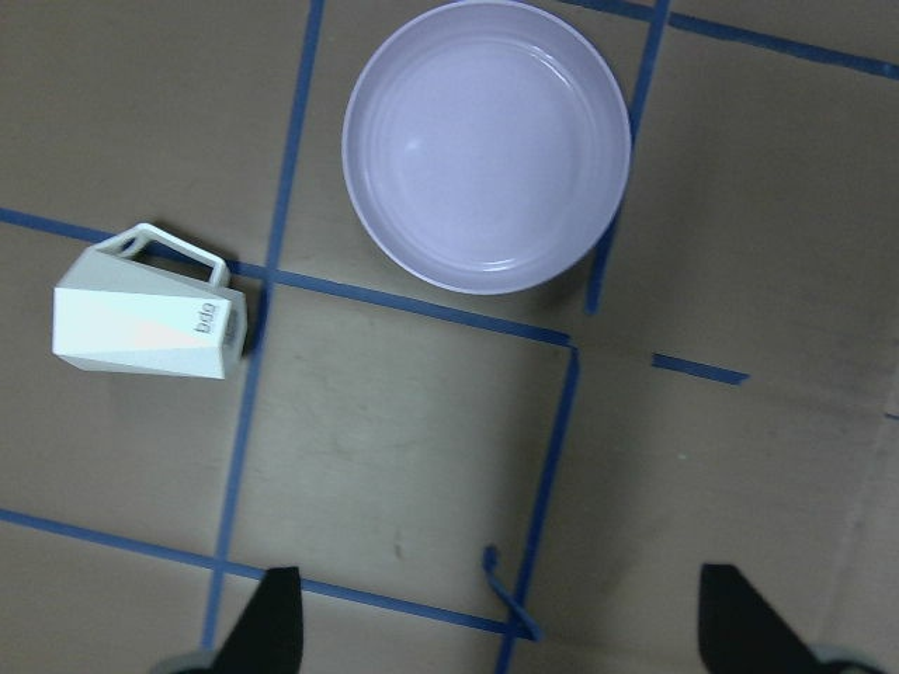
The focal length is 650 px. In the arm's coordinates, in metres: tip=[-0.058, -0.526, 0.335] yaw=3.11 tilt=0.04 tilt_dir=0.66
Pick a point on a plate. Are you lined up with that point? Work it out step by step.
Plate: pixel (488, 132)
Going straight down, the gripper lands at: (482, 356)
Error right in the image ~ 0.005 m
Error up in the image ~ 0.164 m
Image right, in the arm's axes = (cos(yaw), sin(yaw)) = (cos(3.11), sin(3.11)) = (-1.000, 0.032)
Image up, in the arm's axes = (-sin(yaw), cos(yaw)) = (-0.032, -1.000)
Move = error right * image right + error up * image up = 0.005 * (-1.000, 0.032) + 0.164 * (-0.032, -1.000) = (-0.010, -0.164) m
New position = tip + move = (-0.058, -0.526) + (-0.010, -0.164) = (-0.068, -0.690) m
Distance to move = sqrt((-0.010)**2 + (-0.164)**2) = 0.164 m
Lined up (within 0.02 m)? 0.164 >= 0.02, so no
